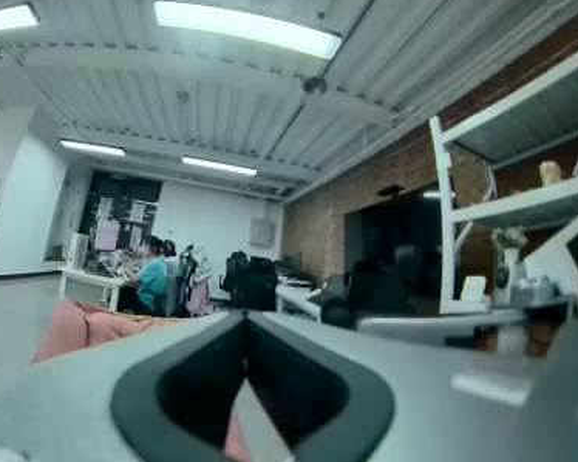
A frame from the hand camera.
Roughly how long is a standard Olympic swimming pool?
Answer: An Olympic swimming pool is 50 metres long.
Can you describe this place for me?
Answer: This looks like an open office or workshop with a white ribbed ceiling, long bright lights and a brick wall on the right. People sit at a desk on the left, dark chairs and desks fill the back, and a white shelving unit stands on the right. A dark gripper-like shape fills the bottom of the view.
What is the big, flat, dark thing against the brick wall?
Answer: It looks like a large black screen, probably a TV or display.
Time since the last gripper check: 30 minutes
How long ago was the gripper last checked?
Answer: The gripper was last checked 30 minutes ago.
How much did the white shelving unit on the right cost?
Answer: I can't tell what the shelving unit cost from a photo.
how far away is the spot at (251,201) from the camera in this shot
Answer: 16.4 ft
What's the as-the-crow-flies distance from the spot at (223,223) to the spot @ (90,329)?
Answer: 13.8 ft
Which object, the spot @ (90,329) or the spot at (217,161), has more distance to the camera?
Answer: the spot at (217,161)
